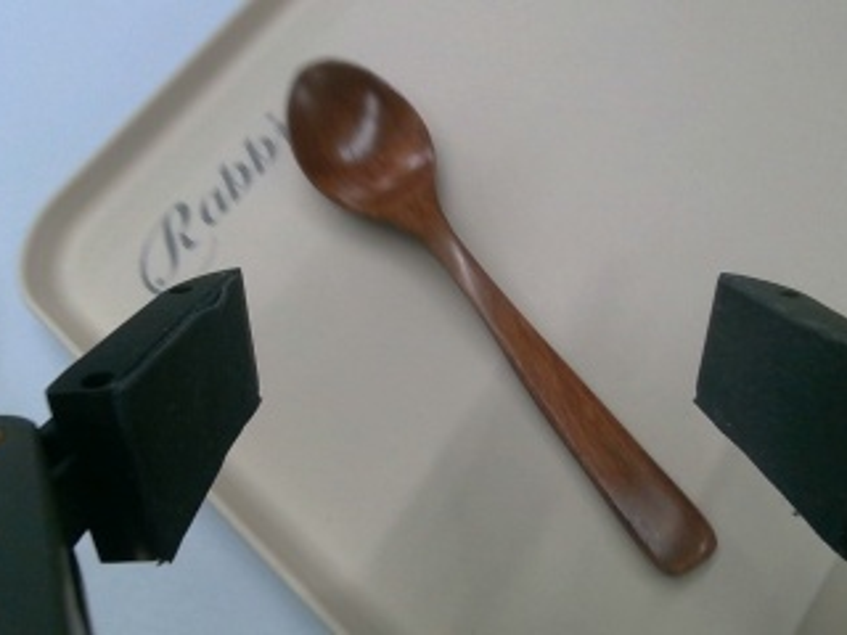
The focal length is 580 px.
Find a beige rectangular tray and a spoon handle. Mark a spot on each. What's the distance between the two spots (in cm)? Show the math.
Beige rectangular tray: pixel (684, 141), depth: about 17.2 cm
Spoon handle: pixel (660, 514), depth: about 13.1 cm
Difference across the image: about 10.1 cm
Depth difference = 17.2 - 13.1 = 4.1 cm
Total distance = sqrt(difference across the image^2 + depth difference^2) = sqrt(10.1^2 + 4.1^2) = 10.9 cm
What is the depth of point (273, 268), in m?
0.19
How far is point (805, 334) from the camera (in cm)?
7.8
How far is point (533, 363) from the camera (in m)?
0.15
